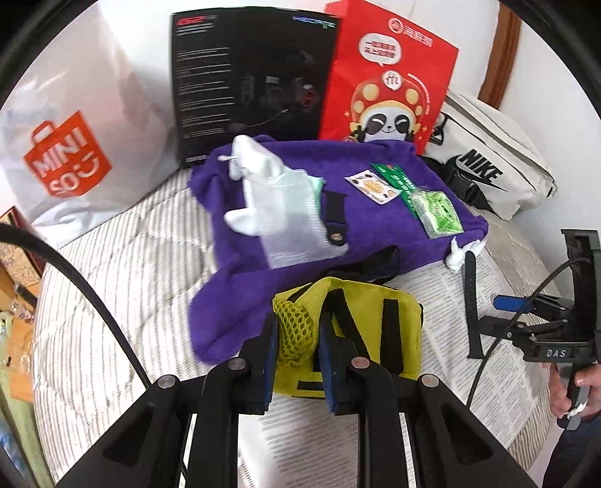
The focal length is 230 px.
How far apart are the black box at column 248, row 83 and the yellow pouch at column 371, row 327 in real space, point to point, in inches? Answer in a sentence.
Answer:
As the crow flies, the black box at column 248, row 83 to the yellow pouch at column 371, row 327 is 12 inches.
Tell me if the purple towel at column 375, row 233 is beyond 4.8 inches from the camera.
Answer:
yes
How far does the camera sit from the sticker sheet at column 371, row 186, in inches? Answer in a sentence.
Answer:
The estimated depth of the sticker sheet at column 371, row 186 from the camera is 12 inches.
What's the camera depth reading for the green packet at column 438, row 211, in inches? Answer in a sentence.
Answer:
The camera is separated from the green packet at column 438, row 211 by 10 inches.
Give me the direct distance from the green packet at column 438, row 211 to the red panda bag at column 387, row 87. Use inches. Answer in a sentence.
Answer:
In the real scene, the green packet at column 438, row 211 and the red panda bag at column 387, row 87 are separated by 8 inches, point to point.
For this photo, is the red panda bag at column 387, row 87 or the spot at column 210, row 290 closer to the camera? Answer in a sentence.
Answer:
Of the red panda bag at column 387, row 87 and the spot at column 210, row 290, the one in front from the camera's view is the spot at column 210, row 290.
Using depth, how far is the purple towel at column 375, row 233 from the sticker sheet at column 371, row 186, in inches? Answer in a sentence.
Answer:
Taking depth into account, the purple towel at column 375, row 233 and the sticker sheet at column 371, row 186 are 4 inches apart.
